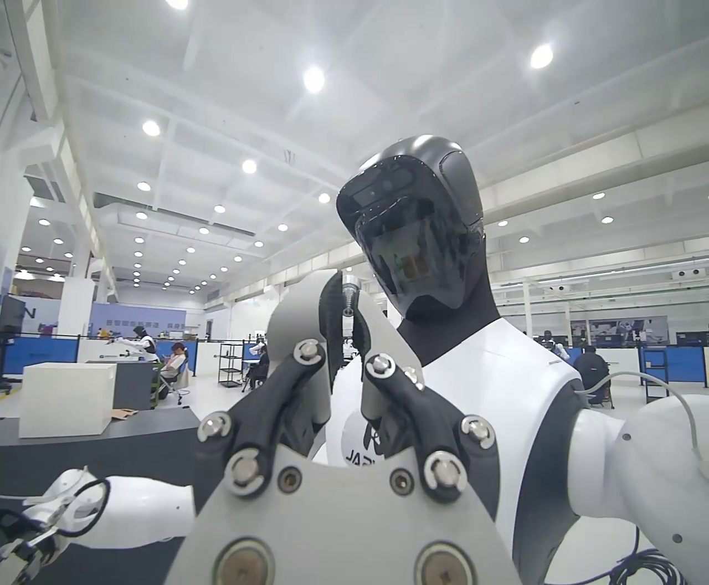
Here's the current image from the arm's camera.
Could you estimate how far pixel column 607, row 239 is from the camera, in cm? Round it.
480 cm.

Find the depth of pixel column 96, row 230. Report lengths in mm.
6179 mm.

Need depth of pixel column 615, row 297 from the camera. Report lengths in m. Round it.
5.33 m.

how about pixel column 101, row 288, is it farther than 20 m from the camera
No.

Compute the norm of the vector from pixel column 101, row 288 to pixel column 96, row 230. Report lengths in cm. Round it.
144 cm.

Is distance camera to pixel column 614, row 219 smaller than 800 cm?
Yes.

